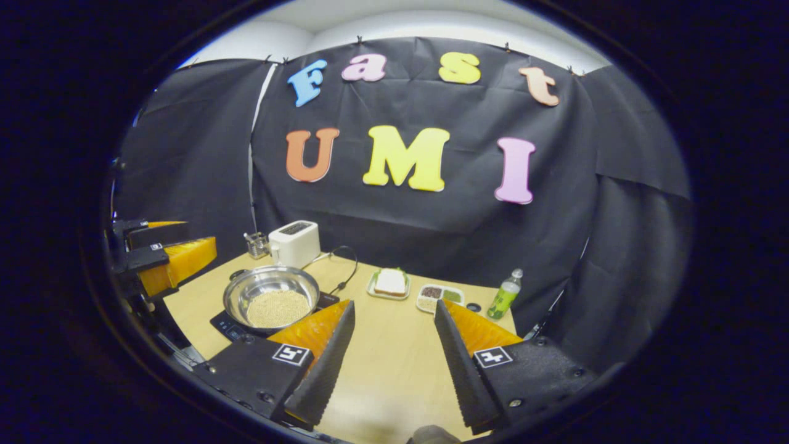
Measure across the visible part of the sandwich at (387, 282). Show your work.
Physical size ≈ 10.7 cm
Opposite edges: (375, 282), (405, 282)
Size in pixels = 405 - 375 = 30 px
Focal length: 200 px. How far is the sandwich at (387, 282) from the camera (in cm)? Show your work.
Depth = focal length · physical size / size in pixels = 200 · 10.7 / 30 = 71.3 cm
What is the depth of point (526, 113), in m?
0.610
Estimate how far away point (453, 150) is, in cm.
76.1
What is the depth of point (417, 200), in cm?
84.5
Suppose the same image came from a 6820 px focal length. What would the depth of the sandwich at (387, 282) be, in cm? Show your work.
Depth = focal length · physical size / size in pixels = 6820 · 10.7 / 30 = 2432.5 cm
